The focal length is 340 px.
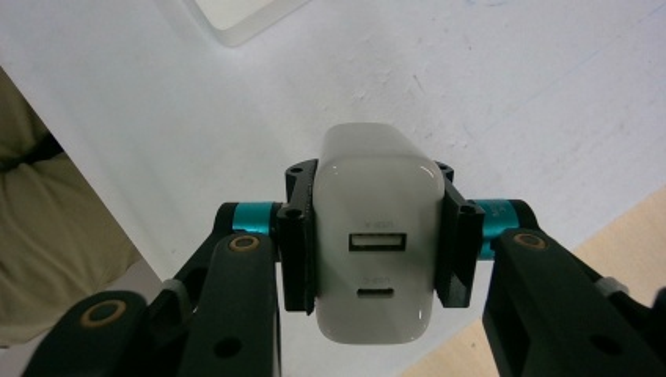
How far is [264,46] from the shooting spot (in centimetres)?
24.3

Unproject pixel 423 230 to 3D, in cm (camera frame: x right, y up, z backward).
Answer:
(2.3, -1.1, -8.6)

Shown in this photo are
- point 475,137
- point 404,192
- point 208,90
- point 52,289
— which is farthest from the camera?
point 52,289

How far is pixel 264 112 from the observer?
0.245 metres

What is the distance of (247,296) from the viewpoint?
0.059 meters

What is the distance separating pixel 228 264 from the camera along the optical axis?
0.219 feet

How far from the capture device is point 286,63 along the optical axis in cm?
24.5

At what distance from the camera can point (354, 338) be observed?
9.5 cm

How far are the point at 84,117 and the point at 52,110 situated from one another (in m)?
0.020

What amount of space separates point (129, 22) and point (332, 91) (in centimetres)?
14.7

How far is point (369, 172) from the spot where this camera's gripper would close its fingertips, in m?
0.032

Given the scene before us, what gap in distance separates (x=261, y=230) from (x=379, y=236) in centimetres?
3.0

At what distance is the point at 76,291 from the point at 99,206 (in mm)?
95

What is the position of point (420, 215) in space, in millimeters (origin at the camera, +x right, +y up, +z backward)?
(22, -7, -85)

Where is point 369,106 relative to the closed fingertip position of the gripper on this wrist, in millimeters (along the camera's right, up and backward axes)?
(19, 67, -140)

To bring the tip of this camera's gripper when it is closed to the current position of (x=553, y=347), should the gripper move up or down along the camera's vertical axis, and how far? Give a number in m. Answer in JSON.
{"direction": "down", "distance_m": 0.017}

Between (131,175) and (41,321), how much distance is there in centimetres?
25.1

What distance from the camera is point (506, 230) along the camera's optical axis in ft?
0.249

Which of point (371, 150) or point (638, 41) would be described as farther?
point (638, 41)

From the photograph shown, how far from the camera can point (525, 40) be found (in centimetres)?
26.1

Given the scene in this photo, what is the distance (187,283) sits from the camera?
0.240 feet

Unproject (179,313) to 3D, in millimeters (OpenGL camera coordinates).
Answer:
(-31, -25, -68)

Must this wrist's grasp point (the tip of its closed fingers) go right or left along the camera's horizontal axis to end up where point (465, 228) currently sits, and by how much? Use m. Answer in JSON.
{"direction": "right", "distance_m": 0.023}

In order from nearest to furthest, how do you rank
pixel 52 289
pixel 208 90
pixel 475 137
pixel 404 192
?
pixel 404 192, pixel 208 90, pixel 475 137, pixel 52 289

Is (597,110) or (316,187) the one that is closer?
(316,187)

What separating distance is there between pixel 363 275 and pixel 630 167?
0.300m
